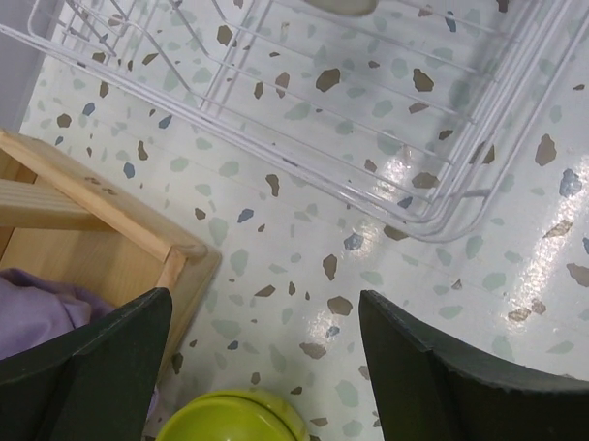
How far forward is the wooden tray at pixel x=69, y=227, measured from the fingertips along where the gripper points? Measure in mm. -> About 116 mm.
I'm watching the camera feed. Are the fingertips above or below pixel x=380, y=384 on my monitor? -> The fingertips appear above pixel x=380, y=384 in the frame.
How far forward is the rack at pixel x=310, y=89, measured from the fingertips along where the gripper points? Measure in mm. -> About 207 mm.
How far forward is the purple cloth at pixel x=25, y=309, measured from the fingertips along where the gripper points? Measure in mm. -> About 56 mm.
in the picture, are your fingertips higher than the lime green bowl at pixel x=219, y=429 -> Yes.
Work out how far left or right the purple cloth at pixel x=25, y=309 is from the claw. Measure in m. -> Maybe 0.173 m left.
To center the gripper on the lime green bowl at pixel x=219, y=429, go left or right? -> That's left.
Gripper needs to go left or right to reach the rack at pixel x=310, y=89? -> Going by the photo, right.
